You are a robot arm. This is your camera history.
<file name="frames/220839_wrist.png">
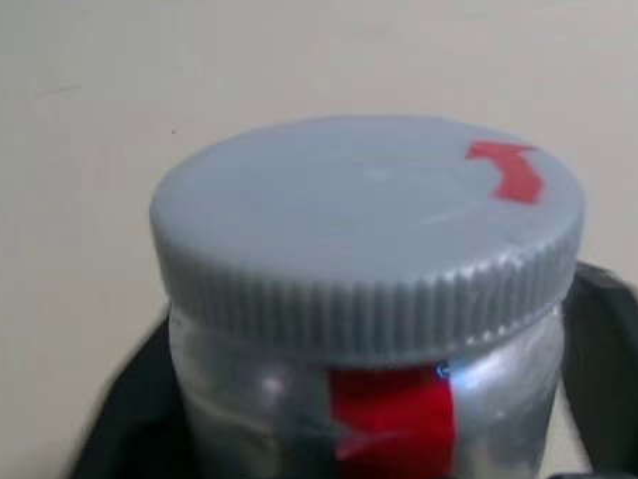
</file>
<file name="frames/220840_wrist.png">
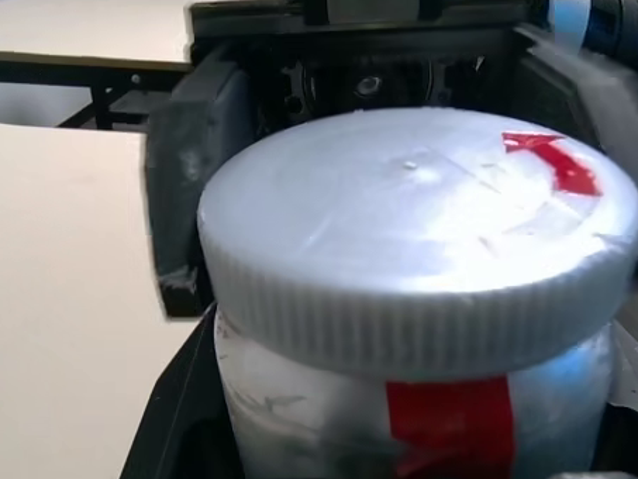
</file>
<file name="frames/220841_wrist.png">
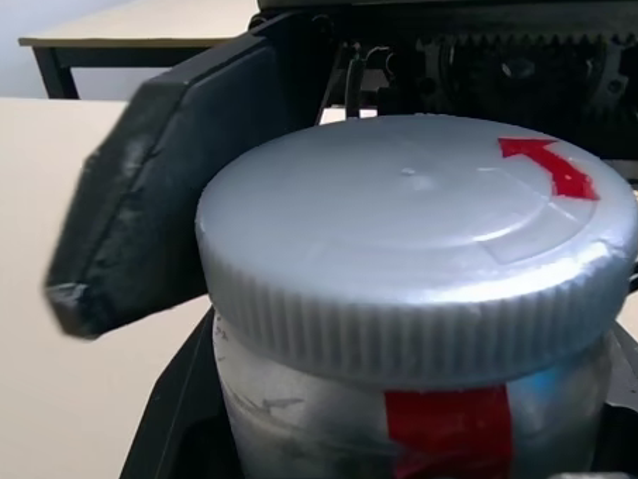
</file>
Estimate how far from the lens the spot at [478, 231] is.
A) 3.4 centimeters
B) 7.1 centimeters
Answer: B
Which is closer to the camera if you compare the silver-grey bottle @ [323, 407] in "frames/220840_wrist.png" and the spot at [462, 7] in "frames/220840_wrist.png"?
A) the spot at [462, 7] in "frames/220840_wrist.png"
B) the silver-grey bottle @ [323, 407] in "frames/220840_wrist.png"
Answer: B
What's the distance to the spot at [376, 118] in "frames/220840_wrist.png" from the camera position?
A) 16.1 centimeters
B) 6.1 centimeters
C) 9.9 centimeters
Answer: C
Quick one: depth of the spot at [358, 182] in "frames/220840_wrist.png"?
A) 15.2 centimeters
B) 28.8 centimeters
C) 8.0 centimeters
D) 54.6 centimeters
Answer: C
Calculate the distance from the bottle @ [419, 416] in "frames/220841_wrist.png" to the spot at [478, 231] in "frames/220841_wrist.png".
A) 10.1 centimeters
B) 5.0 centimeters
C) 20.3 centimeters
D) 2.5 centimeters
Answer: D
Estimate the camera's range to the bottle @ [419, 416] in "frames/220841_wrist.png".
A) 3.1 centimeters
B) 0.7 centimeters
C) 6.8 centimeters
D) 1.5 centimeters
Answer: C
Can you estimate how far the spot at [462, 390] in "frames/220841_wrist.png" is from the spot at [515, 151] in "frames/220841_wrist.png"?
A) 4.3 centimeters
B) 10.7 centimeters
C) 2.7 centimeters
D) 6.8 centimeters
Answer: A
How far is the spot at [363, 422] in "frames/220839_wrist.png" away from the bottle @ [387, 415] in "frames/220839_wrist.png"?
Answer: 0.3 centimeters
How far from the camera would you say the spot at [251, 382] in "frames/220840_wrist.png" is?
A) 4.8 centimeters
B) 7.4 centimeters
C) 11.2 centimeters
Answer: B
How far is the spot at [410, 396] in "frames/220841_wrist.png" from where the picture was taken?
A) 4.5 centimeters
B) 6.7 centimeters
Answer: B
